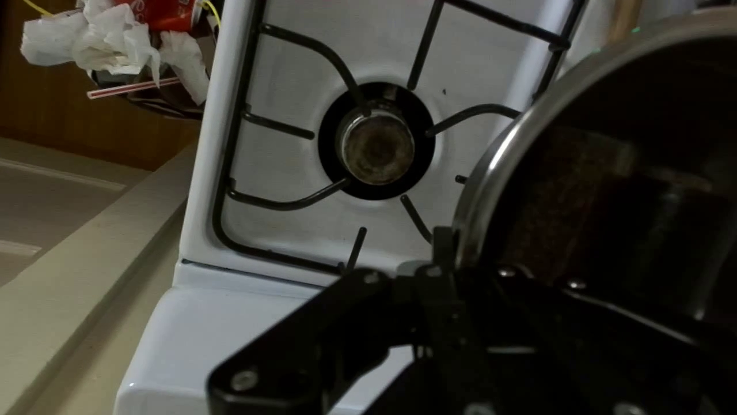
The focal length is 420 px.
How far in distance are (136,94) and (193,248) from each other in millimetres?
294

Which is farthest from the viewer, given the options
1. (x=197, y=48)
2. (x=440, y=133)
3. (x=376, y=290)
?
(x=197, y=48)

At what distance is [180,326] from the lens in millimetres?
300

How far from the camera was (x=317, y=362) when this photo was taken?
9.4cm

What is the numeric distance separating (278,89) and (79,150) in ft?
3.683

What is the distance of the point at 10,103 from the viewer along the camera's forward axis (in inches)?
43.89

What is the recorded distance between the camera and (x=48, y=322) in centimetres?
39.0

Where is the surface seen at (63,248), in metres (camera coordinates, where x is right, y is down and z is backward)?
(-0.365, 0.047, -0.501)

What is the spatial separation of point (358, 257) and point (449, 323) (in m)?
0.293

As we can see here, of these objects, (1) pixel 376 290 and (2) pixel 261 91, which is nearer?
(1) pixel 376 290

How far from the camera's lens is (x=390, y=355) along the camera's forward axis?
345 millimetres

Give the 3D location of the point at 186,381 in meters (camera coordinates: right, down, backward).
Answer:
(-0.118, 0.111, -0.270)

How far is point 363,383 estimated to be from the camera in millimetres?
316

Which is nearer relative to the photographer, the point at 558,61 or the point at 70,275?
the point at 558,61

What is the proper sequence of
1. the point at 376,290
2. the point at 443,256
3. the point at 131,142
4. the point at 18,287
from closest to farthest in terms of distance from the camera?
the point at 376,290
the point at 443,256
the point at 18,287
the point at 131,142

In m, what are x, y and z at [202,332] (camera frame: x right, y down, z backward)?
(-0.121, 0.089, -0.302)

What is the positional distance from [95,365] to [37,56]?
0.343 m

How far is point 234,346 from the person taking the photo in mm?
300

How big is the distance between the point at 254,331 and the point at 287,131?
15.1 centimetres

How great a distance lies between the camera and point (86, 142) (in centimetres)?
116.5

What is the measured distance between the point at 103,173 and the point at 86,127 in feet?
0.542

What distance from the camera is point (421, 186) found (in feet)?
1.238

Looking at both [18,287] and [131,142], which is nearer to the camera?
[18,287]
